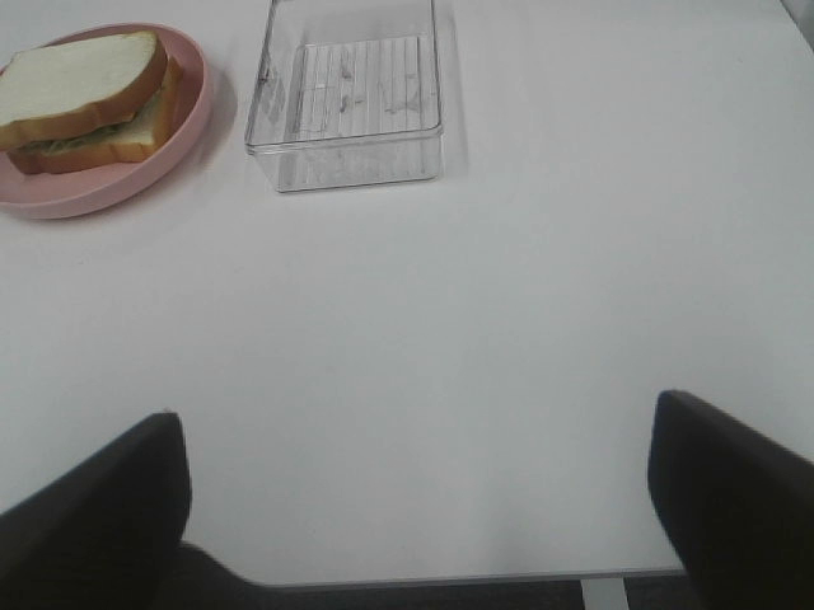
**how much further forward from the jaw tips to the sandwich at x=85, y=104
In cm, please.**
38

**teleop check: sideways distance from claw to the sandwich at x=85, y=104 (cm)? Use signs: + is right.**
-22

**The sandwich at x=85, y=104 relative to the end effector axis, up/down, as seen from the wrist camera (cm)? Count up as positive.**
+3

